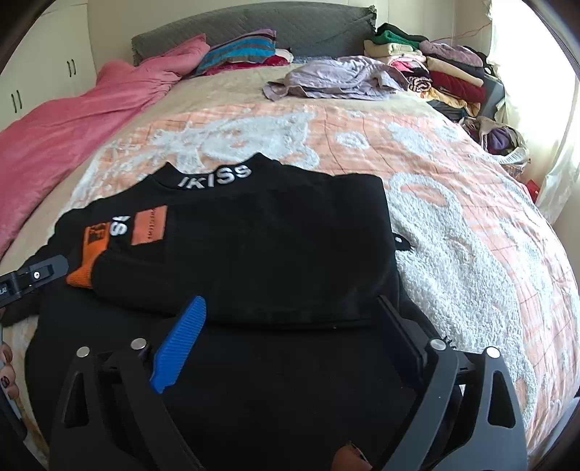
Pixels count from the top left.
Q1. Between the spot at pixel (123, 274) and the spot at pixel (418, 331), which is at greater depth? Reply in plain English.
A1. The spot at pixel (123, 274) is deeper.

Q2. How far is the spot at pixel (195, 253) from me, looking through this camera (centimeters)? Roughly is fine. Reply in plain English.
A2. Somewhere near 19 cm.

Q3. What depth would a depth sensor at the camera report for the spot at pixel (304, 294) (centimeters)? Roughly is fine. Reply in plain English.
A3. Around 16 cm.

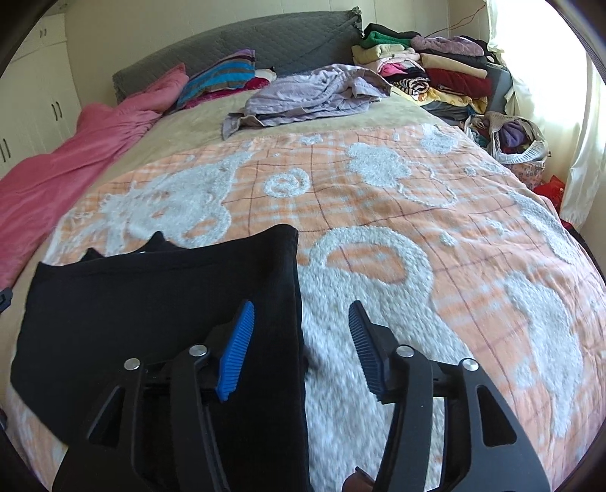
Q4. Between the spot at pixel (478, 359) and the spot at pixel (403, 231), which is at greater depth? Reply in plain English.
A4. The spot at pixel (403, 231) is deeper.

Q5. How far is the spot at pixel (224, 256) from me, looking through this camera (centimeters)? Roughly is fine. Reply in plain English.
A5. Somewhere near 19 cm.

Q6. What depth would a depth sensor at the camera report for the spot at pixel (442, 301) (centimeters)? Roughly is fine. Reply in plain English.
A6. Around 15 cm.

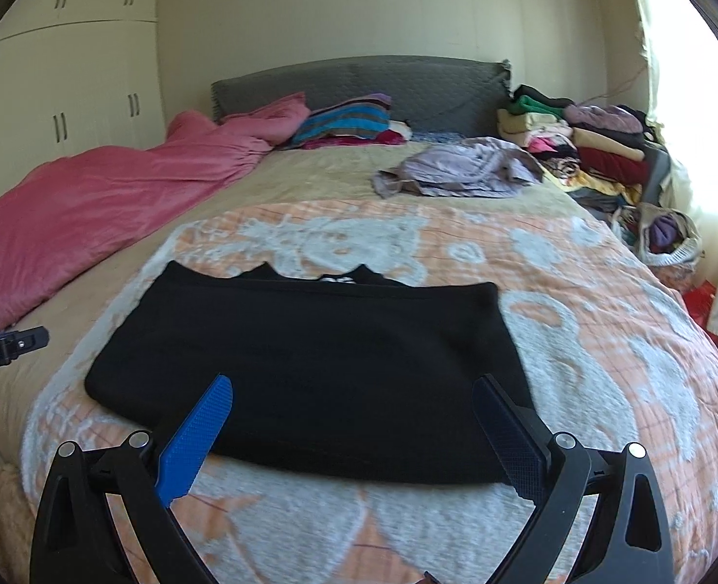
Q7. Between the spot at pixel (260, 198) and the spot at pixel (471, 264), which is at greater depth? Reply in plain English.
A7. The spot at pixel (260, 198) is deeper.

Q8. How far is the spot at pixel (250, 158) from me, looking through this camera (centimeters)? Roughly is fine. Reply in plain English.
A8. Somewhere near 118 cm.

Q9. What depth would a depth sensor at the camera report for the spot at pixel (314, 78) (centimeters)? Roughly is fine. Reply in plain English.
A9. Around 164 cm.

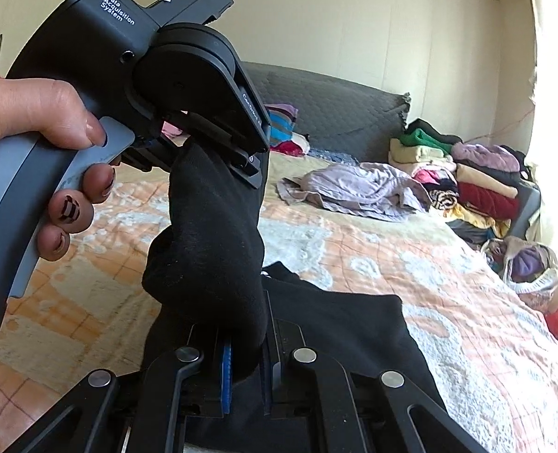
Q10. Between the spot at pixel (250, 357) and the spot at pixel (379, 14), which is at greater depth? Reply in plain English.
A10. The spot at pixel (379, 14) is deeper.

Q11. How far is the spot at pixel (133, 250) from me, looking through this camera (centimeters)? Roughly is fine. Reply in plain English.
A11. Somewhere near 36 cm.

Q12. What depth would a depth sensor at the camera report for the spot at pixel (253, 353) (centimeters)? Roughly is fine. Reply in plain English.
A12. Around 9 cm.

